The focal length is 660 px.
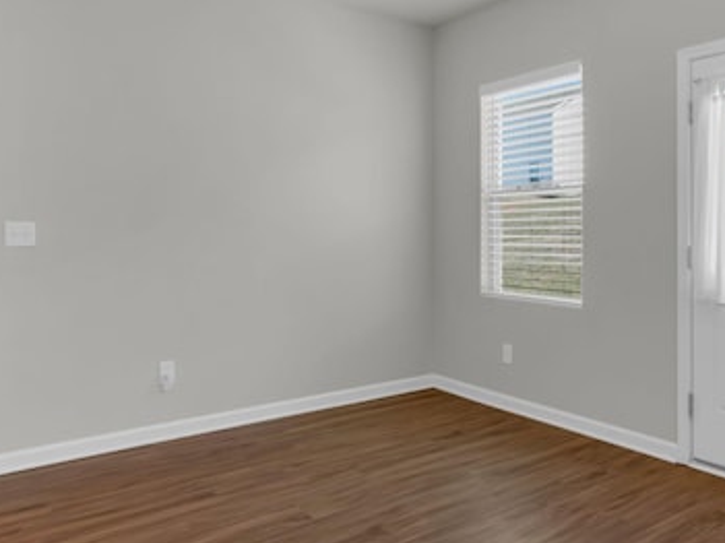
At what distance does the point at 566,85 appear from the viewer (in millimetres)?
4033

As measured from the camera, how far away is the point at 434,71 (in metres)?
5.10

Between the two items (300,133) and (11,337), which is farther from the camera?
(300,133)

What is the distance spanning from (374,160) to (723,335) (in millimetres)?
2701

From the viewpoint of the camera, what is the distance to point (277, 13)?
4392 mm

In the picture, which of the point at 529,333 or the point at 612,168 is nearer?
the point at 612,168

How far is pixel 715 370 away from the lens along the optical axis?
3.21 metres

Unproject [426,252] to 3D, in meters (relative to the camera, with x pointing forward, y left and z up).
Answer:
(5.19, -0.52, 0.15)

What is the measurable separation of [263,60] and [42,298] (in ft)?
6.37

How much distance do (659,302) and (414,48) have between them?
108 inches

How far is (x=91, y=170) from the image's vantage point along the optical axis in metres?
3.87

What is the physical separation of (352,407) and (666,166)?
2.66 m

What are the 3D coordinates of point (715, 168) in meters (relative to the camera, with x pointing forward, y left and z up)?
(3.10, -1.79, 0.52)

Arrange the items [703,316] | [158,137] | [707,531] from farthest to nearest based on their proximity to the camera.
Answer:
[158,137] > [703,316] > [707,531]

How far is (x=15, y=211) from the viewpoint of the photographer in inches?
145

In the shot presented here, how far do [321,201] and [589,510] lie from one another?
2690 millimetres

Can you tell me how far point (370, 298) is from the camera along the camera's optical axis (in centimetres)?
493

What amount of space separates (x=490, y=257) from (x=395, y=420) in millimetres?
1341

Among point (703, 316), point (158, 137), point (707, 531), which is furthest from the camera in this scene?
point (158, 137)

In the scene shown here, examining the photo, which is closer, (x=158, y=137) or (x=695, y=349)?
(x=695, y=349)

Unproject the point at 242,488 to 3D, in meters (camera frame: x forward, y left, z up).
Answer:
(3.37, 0.56, -1.04)

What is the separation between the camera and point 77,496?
3.38 metres

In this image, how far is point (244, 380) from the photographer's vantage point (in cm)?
444
